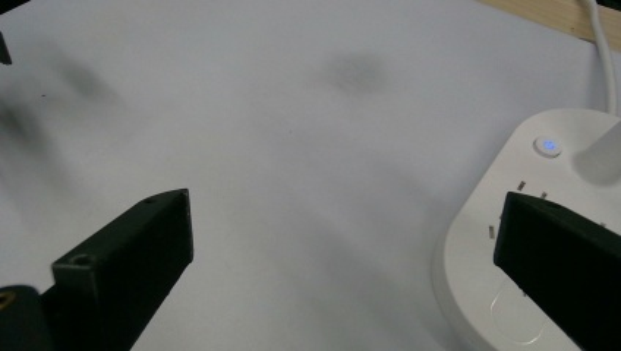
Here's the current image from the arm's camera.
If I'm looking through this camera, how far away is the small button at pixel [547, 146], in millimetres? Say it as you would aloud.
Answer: two hundred four millimetres
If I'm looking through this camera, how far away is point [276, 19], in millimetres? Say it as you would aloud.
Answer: three hundred forty-eight millimetres
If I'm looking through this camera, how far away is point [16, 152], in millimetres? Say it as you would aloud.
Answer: two hundred ninety millimetres
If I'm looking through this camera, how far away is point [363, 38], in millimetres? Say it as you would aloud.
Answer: three hundred nineteen millimetres
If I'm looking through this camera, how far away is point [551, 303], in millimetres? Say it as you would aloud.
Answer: seventy-seven millimetres
